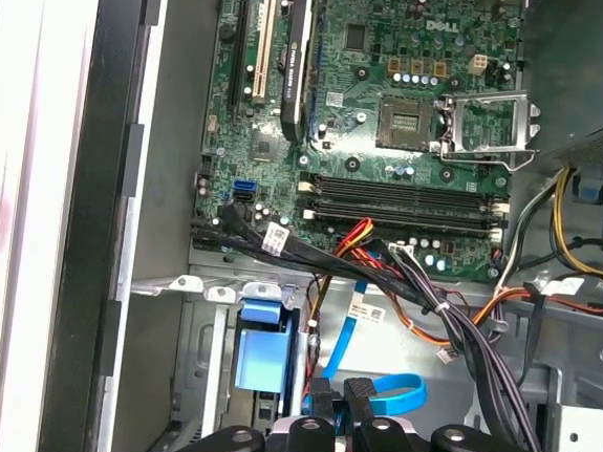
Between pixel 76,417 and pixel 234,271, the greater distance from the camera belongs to pixel 234,271.
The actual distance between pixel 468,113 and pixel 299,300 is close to 22.0 centimeters.
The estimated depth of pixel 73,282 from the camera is 17.2 centimeters.
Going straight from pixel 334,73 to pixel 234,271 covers 17.9 centimeters.
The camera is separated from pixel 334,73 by 33.8 centimeters.
